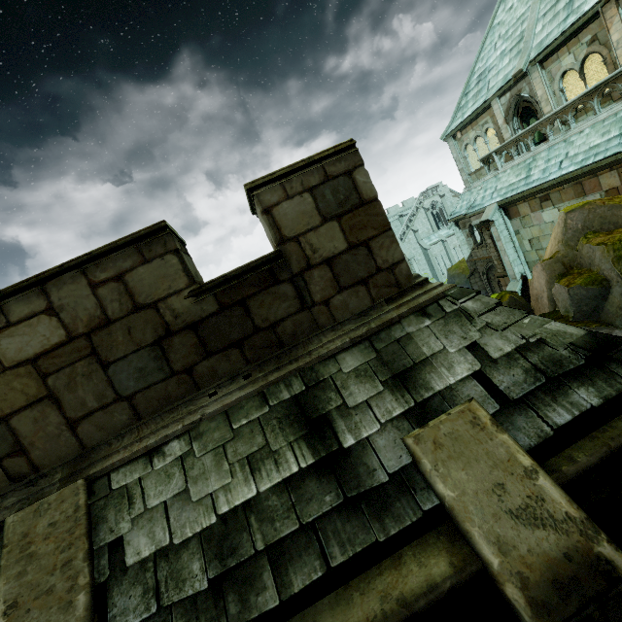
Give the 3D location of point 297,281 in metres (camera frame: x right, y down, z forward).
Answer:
(-0.15, -0.34, 3.62)

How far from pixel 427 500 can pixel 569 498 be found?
103 cm

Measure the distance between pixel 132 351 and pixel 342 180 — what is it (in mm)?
3054

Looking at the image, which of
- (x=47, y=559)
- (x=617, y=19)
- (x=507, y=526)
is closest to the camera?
(x=507, y=526)

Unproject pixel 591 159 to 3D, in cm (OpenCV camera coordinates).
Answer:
(1071, -577, 1188)

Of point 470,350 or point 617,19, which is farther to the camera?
point 617,19

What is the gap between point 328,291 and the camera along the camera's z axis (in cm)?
367

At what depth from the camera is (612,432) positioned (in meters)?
2.76

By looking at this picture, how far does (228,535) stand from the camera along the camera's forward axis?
2.75m

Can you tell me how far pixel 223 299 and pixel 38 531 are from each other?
9.14 feet

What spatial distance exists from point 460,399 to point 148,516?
319cm

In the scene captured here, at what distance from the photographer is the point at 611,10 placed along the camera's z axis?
39.4 feet

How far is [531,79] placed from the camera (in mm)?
15648

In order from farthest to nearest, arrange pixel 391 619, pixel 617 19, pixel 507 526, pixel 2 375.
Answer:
1. pixel 617 19
2. pixel 2 375
3. pixel 507 526
4. pixel 391 619

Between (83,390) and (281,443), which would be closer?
(281,443)

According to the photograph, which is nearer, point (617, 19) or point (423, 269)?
point (617, 19)

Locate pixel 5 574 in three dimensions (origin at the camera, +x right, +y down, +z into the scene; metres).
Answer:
(-2.75, 2.37, 2.79)

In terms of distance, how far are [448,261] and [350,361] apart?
167 ft

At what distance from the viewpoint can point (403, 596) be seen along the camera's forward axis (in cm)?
226

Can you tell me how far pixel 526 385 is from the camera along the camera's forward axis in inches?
119

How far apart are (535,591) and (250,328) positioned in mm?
3140

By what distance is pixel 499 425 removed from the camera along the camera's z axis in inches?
111

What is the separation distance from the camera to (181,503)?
296cm
